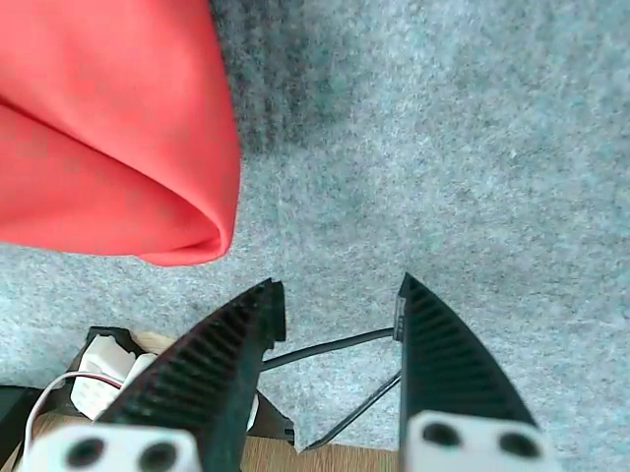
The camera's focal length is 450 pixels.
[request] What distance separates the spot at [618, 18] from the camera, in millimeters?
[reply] ~128 mm
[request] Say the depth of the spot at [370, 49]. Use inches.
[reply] ~5.7 in
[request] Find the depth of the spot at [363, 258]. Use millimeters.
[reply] ~195 mm
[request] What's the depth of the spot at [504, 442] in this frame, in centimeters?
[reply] ~7.4 cm
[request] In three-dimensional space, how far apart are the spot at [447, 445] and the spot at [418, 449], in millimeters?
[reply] ~5 mm
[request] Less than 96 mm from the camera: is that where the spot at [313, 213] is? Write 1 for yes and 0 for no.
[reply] 0
